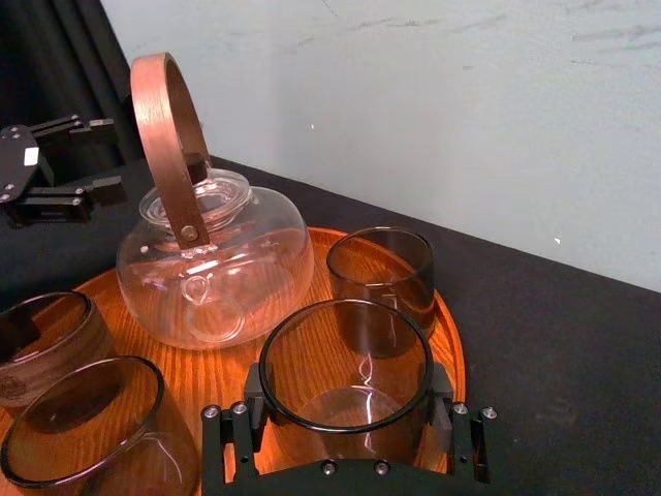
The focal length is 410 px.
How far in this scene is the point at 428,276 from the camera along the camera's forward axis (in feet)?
0.799

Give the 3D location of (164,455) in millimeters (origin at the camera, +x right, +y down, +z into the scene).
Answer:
(-76, 90, 181)

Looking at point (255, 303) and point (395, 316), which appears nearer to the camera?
point (395, 316)

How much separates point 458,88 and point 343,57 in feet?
0.448

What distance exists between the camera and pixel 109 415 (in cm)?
23.4

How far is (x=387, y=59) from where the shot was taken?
37.2 centimetres

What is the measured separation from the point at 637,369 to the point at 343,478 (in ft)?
0.672

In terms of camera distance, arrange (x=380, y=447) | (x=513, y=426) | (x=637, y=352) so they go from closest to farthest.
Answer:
(x=380, y=447), (x=513, y=426), (x=637, y=352)

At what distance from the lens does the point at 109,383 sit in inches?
8.55

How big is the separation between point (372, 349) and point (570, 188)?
21.3 centimetres

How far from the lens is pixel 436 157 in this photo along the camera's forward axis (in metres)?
0.380

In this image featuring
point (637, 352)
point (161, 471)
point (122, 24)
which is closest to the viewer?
point (161, 471)

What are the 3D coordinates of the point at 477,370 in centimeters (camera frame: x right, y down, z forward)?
(8.8, 7.0, 24.6)

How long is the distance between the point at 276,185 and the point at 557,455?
45.7 cm

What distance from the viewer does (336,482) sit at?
0.382 ft

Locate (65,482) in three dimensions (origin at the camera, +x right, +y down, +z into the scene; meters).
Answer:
(-0.098, 0.083, 0.147)

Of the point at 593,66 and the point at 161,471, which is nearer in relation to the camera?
the point at 161,471

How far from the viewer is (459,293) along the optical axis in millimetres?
310

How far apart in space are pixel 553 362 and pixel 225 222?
0.724 ft

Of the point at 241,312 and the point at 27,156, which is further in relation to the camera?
the point at 27,156

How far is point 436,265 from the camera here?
34.7 cm

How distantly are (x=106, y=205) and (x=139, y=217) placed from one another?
24.6 centimetres

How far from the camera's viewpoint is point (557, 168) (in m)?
0.302
